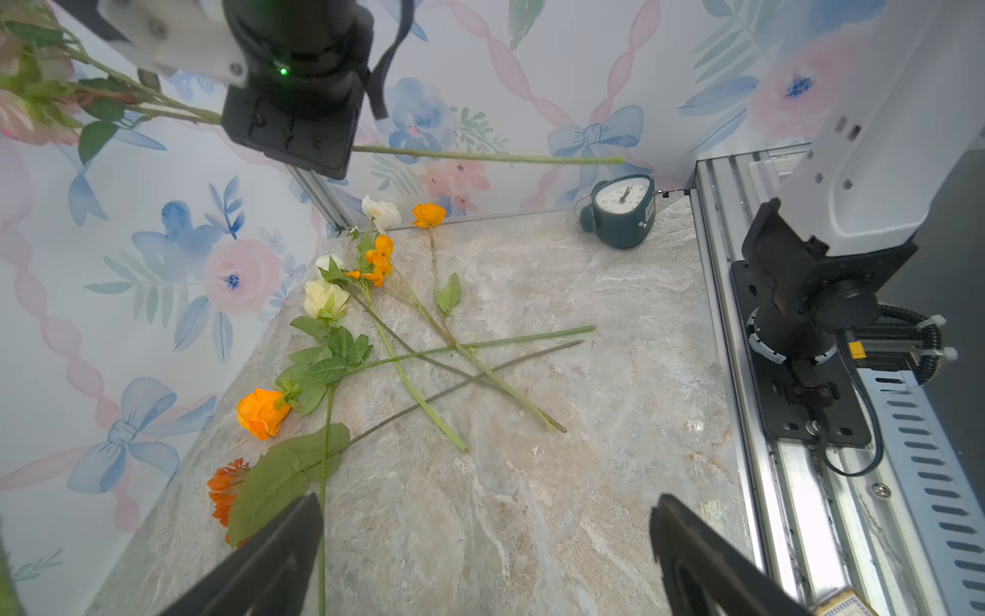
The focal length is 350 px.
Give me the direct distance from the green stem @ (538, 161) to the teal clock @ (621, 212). 0.19 metres.
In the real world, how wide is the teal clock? 0.10 metres.
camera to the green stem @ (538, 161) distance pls 0.58 metres.
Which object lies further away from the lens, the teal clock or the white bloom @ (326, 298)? The white bloom.
